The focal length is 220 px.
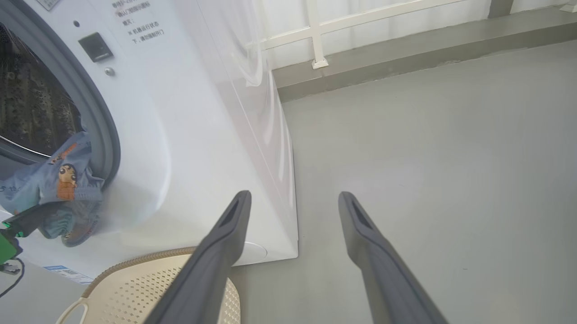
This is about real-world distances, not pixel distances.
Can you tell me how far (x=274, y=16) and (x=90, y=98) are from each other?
3.040 feet

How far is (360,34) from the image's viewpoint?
103.1 cm

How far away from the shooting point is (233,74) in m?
0.266

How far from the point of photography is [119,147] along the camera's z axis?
0.905ft

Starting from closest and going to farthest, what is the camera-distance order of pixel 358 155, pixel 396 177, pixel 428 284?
1. pixel 428 284
2. pixel 396 177
3. pixel 358 155

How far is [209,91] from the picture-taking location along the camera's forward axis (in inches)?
8.32

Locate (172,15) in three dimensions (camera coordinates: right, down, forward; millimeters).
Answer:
(-90, -127, 169)

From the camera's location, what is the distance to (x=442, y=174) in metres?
0.538

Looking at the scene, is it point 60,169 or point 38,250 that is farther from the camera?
point 38,250

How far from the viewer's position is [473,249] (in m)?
0.405

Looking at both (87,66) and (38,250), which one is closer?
(87,66)

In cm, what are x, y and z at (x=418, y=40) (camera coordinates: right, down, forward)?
(59.3, -63.1, 99.1)

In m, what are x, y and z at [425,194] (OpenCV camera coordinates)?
(0.320, 0.038, 0.513)

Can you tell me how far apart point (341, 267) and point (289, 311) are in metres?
0.131

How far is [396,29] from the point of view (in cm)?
102.2

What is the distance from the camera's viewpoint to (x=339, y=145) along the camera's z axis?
0.719 meters

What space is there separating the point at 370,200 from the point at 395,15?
881 millimetres

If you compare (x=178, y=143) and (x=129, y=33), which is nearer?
(x=129, y=33)

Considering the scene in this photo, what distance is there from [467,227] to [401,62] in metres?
0.760

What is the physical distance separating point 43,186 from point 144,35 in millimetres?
256

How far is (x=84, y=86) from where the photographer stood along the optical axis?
220 millimetres

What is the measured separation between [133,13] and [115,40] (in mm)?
44

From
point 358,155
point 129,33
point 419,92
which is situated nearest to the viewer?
point 129,33
